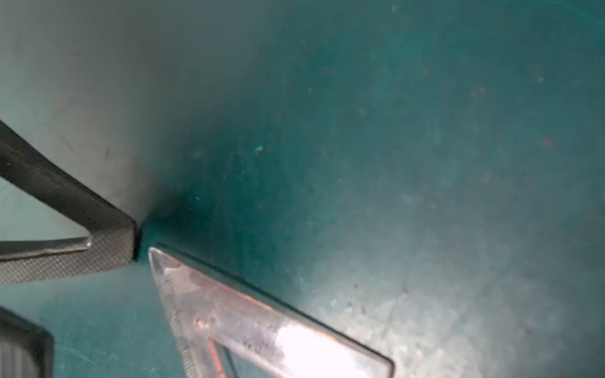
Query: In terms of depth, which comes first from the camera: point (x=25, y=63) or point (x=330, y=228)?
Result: In this photo, of point (x=25, y=63) and point (x=330, y=228), the one closer to the camera is point (x=330, y=228).
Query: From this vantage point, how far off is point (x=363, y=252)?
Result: The distance from the camera to point (x=363, y=252) is 95 mm.
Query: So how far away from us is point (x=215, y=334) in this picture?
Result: Seen from the camera, point (x=215, y=334) lies at a depth of 119 mm.
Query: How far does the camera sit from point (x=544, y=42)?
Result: The camera is separated from point (x=544, y=42) by 78 mm.
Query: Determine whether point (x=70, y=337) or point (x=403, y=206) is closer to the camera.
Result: Comparing how far point (x=70, y=337) and point (x=403, y=206) are from the camera, the nearer is point (x=403, y=206).
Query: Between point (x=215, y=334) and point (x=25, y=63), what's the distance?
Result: Straight-line distance, point (x=215, y=334) to point (x=25, y=63): 156 mm.
